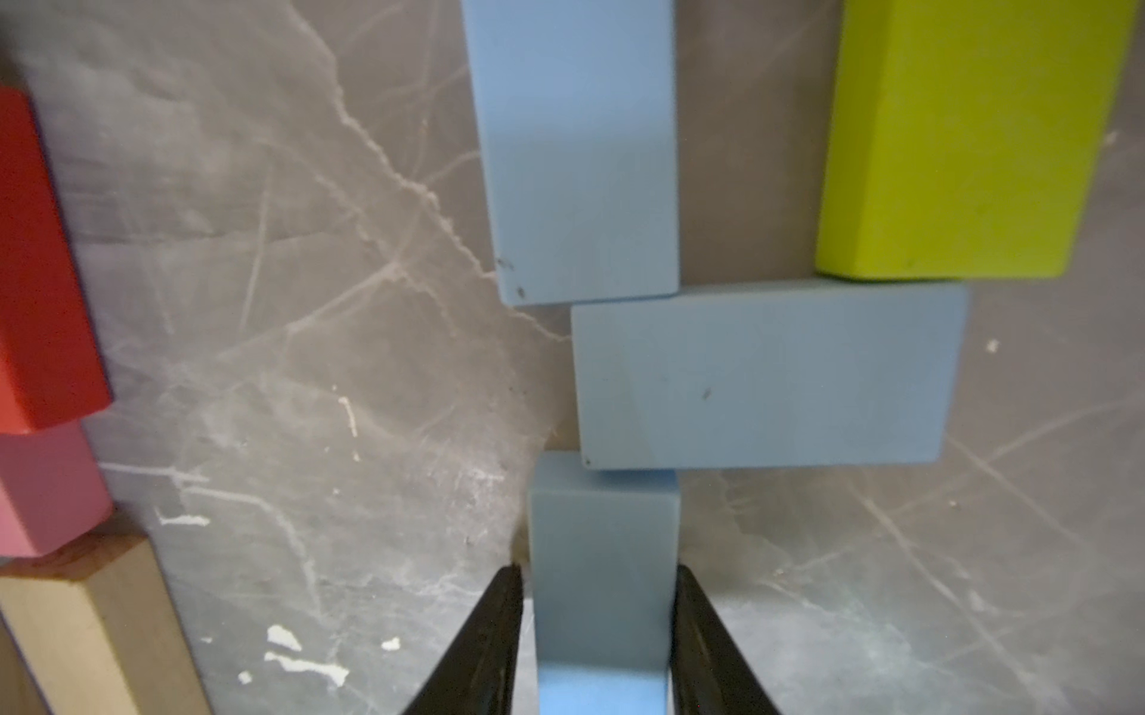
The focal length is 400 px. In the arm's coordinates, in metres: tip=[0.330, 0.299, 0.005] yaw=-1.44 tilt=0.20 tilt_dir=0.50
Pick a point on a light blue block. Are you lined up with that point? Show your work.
Light blue block: at (605, 557)
Going straight down, the gripper lands at: (586, 589)
Offset right in the picture ≈ 0.005 m
Offset up in the picture ≈ 0.020 m
Picture right, in the arm's axes = (cos(yaw), sin(yaw)) = (cos(-1.44), sin(-1.44)) = (0.130, -0.991)
Picture up, in the arm's axes = (-sin(yaw), cos(yaw)) = (0.991, 0.130)
Move = offset right × picture right + offset up × picture up = 0.005 × (0.130, -0.991) + 0.020 × (0.991, 0.130) = (0.020, -0.002) m
New position = tip + move = (0.330, 0.299) + (0.020, -0.002) = (0.350, 0.297) m
Length of the move = √(0.020² + (-0.002)²) = 0.02010 m
Lined up (within 0.02 m)? 0.02010 ≥ 0.02, so no
